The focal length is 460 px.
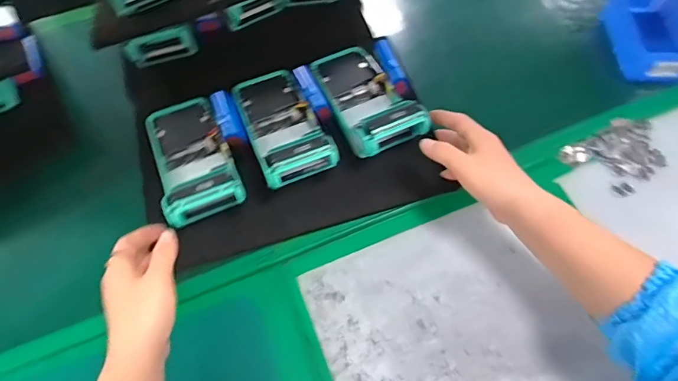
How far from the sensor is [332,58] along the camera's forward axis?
1.985 feet

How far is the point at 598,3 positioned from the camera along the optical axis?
65.9cm

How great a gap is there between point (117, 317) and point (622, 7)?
29.10 inches

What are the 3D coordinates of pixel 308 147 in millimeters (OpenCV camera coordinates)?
(-31, -45, 467)

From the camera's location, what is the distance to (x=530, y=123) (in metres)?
0.673

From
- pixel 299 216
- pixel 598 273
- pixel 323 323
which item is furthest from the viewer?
pixel 299 216

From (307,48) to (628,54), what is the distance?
17.74 inches

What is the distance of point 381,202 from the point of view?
0.538 m

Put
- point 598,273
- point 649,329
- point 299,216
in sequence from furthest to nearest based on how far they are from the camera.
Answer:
point 299,216
point 598,273
point 649,329

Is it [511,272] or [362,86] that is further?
[362,86]

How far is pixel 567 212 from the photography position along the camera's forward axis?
0.400 meters

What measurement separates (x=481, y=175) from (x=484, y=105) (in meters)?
0.321

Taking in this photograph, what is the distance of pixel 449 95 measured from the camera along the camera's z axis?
0.752m

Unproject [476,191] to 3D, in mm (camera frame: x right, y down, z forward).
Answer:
(133, 1, 440)

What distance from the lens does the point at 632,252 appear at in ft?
1.250

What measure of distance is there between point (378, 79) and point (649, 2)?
0.398 metres

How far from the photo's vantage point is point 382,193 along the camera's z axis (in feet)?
1.757

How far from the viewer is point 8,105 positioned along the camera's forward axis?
1.916ft

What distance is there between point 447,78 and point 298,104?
30.8 centimetres

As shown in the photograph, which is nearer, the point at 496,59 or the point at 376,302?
the point at 376,302

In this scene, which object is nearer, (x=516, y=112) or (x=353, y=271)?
(x=353, y=271)

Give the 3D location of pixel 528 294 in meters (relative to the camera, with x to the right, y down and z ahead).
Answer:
(0.200, 0.110, 0.482)

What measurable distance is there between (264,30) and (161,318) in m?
0.480
